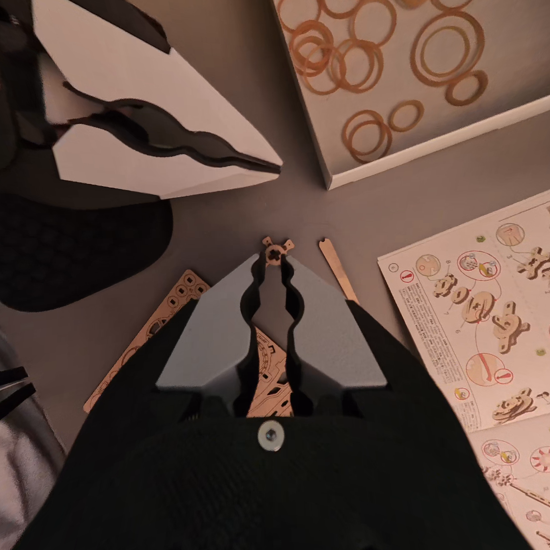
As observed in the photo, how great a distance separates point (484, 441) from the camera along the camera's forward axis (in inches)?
6.79

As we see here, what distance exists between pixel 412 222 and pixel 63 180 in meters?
0.200

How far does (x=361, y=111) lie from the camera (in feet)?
0.507

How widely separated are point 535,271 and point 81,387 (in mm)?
375

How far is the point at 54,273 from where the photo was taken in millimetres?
186

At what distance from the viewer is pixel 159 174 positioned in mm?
111

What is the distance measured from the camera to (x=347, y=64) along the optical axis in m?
0.153

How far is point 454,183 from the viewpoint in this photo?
15.5cm

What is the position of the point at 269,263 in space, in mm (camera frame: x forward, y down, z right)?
(177, -8, -4)

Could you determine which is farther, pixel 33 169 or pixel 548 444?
pixel 548 444

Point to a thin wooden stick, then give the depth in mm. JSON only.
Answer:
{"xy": [337, 269], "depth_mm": 172}

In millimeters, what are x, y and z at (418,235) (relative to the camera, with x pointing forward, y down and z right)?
(162, -28, 101)

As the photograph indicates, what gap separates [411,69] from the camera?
0.486 ft

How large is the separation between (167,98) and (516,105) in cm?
20.2

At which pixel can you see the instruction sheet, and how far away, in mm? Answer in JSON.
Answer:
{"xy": [464, 312], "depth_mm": 155}

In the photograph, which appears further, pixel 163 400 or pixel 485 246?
pixel 485 246

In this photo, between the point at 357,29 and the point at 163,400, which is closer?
the point at 163,400

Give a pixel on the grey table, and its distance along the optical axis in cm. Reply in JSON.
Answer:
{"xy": [226, 226], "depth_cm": 18.1}

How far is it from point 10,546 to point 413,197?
426 millimetres

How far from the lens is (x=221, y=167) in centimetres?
11.4
